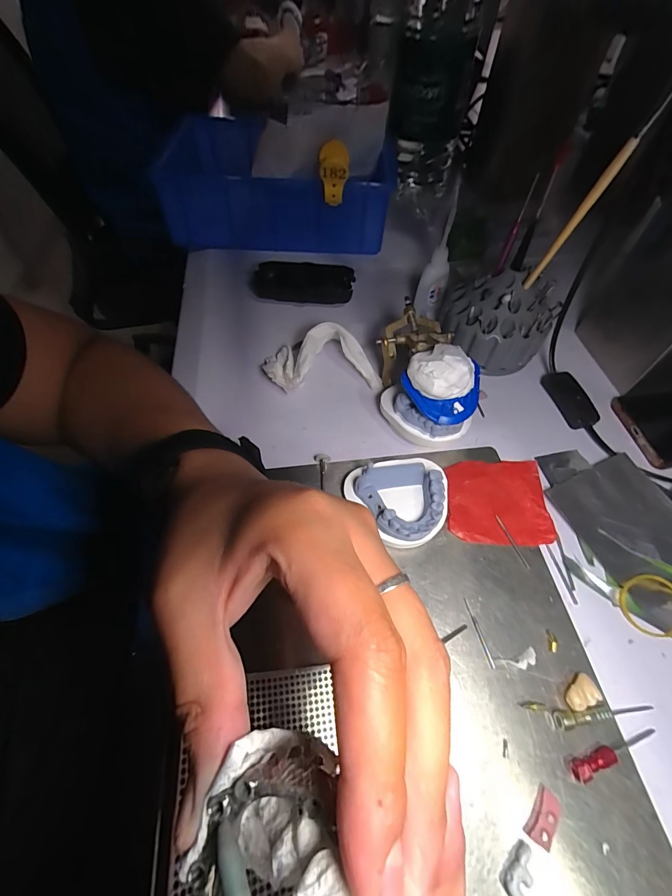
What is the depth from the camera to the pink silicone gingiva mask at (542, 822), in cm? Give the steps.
Edge pixels: (554, 794), (535, 843)
Physical size across the line of sight ≈ 2.8 cm
Apparent size = sqrt((554 - 535)^2 + (843 - 794)^2) = 53 px
Focal length ≈ 380 px
Distance from the camera = focal length * physical size / apparent size = 380 * 2.8 / 53 = 20.1 cm
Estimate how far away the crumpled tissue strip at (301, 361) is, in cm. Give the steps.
Edge pixels: (262, 369), (375, 369)
Physical size across the line of sight ≈ 11.0 cm
Apparent size = 375 - 262 = 113 px
Distance from the camera = focal length * physical size / apparent size = 380 * 11.0 / 113 = 37.0 cm
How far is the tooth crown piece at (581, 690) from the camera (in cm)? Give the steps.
Edge pixels: (575, 674), (595, 706)
Physical size across the line of sight ≈ 2.3 cm
Apparent size = sqrt((595 - 575)^2 + (706 - 674)^2) = 38 px
Distance from the camera = focal length * physical size / apparent size = 380 * 2.3 / 38 = 23.0 cm
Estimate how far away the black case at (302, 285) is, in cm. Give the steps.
Edge pixels: (250, 280), (352, 286)
Physical size across the line of sight ≈ 12.2 cm
Apparent size = sqrt((352 - 250)^2 + (286 - 280)^2) = 102 px
Distance from the camera = focal length * physical size / apparent size = 380 * 12.2 / 102 = 45.5 cm
